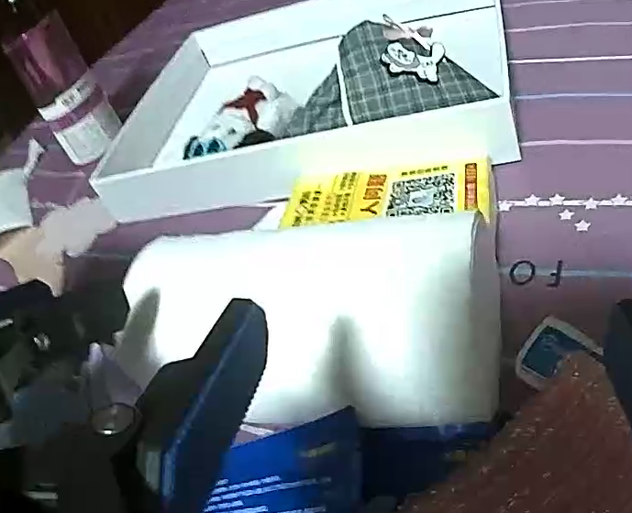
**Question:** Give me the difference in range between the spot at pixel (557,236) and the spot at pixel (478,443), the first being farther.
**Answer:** 49 mm

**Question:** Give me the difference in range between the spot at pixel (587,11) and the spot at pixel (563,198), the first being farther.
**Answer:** 99 mm

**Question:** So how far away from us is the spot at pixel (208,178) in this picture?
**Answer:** 326 mm

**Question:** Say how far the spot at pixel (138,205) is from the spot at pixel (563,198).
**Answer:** 261 mm

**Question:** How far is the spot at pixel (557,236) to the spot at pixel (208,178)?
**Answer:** 196 mm

